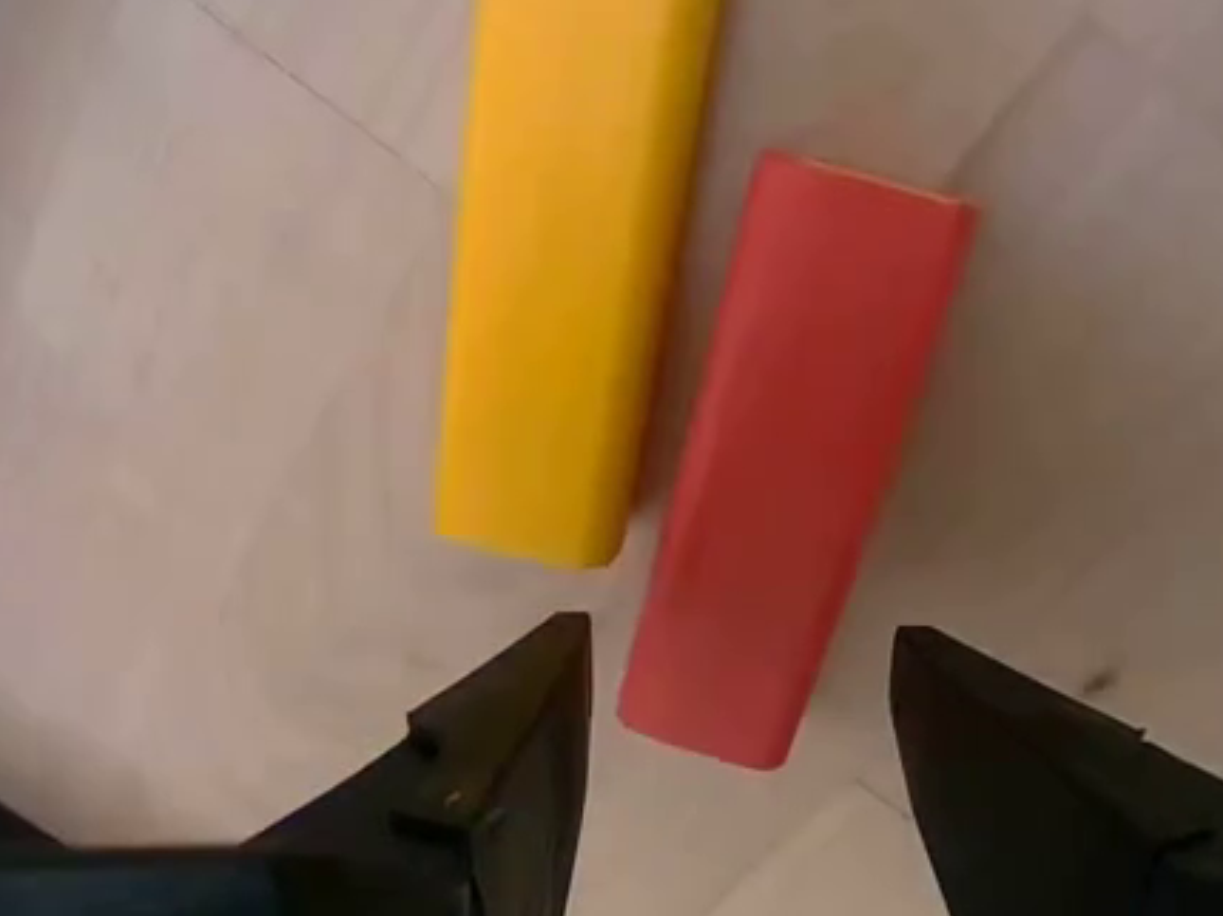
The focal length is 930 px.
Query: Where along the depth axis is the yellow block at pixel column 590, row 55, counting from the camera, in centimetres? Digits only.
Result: 9.2
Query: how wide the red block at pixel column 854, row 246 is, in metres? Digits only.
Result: 0.023
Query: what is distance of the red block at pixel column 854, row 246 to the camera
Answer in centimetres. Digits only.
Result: 9.5
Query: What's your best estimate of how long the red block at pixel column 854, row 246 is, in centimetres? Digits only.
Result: 7.3
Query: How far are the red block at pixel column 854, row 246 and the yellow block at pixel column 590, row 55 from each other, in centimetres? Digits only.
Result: 3.3
